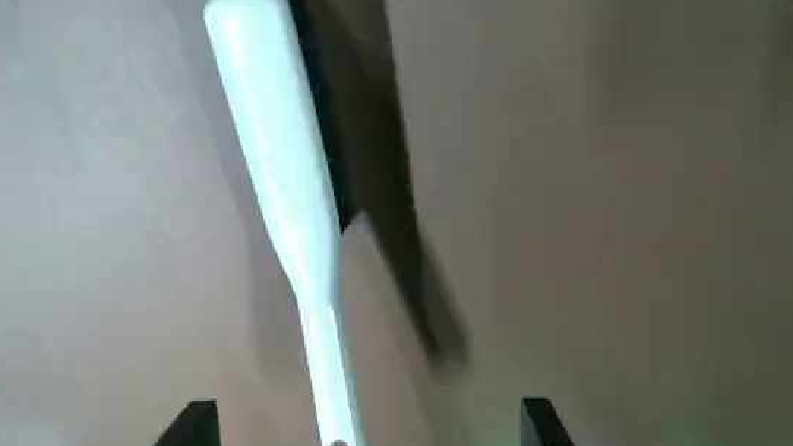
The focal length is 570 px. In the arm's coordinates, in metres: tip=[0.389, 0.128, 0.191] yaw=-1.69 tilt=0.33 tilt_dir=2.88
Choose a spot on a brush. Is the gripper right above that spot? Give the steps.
Brush: pixel (287, 193)
Spot straight below the gripper: (406, 164)
Offset right in the picture ≈ -0.054 m
Offset up in the picture ≈ 0.009 m (measured parallel to the ground, though from here the point appears below the landing spot)
Picture right, in the arm's axes = (cos(yaw), sin(yaw)) = (cos(-1.69), sin(-1.69)) = (-0.119, -0.993)
Picture up, in the arm's axes = (-sin(yaw), cos(yaw)) = (0.993, -0.119)
Move = offset right × picture right + offset up × picture up = -0.054 × (-0.119, -0.993) + 0.009 × (0.993, -0.119) = (0.015, 0.053) m
Goal = tip + move = (0.389, 0.128) + (0.015, 0.053) = (0.404, 0.181) m
Length of the move = √(0.015² + 0.053²) = 0.055 m
Lined up (within 0.02 m)? 0.055 ≥ 0.02, so no
